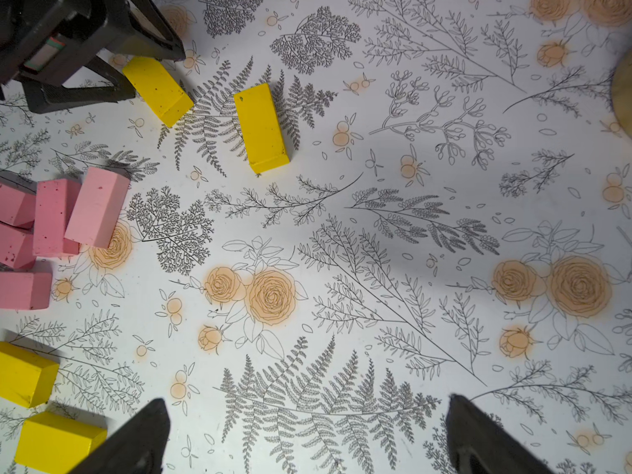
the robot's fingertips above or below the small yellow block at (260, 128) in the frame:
below
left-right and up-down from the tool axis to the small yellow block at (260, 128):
left 3.7 cm and up 7.1 cm
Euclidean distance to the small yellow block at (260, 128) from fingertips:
19.3 cm
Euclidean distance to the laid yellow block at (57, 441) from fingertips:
23.7 cm
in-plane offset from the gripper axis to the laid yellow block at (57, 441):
left 18.9 cm and down 12.7 cm
